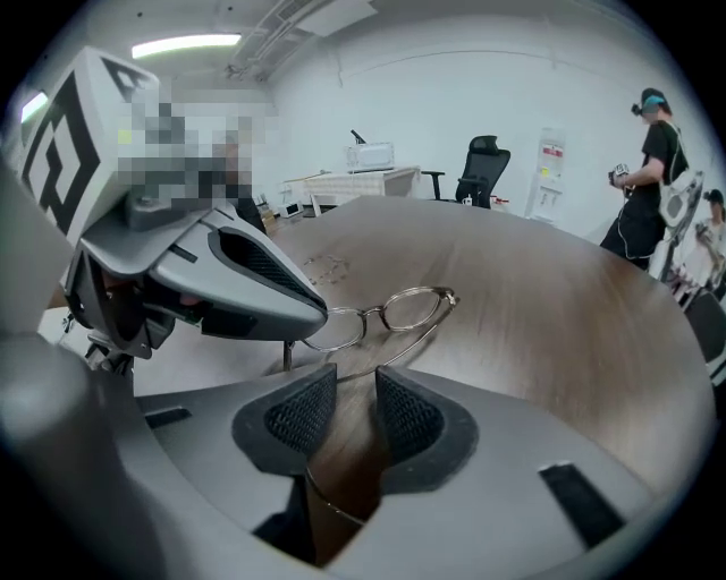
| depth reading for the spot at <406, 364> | 14.1 cm |
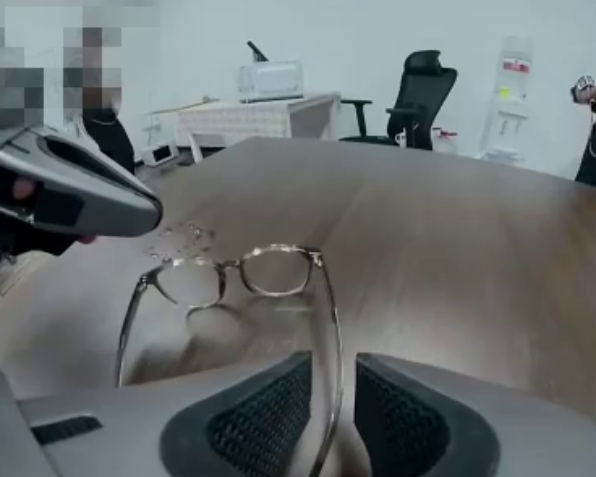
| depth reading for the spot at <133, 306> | 21.9 cm |
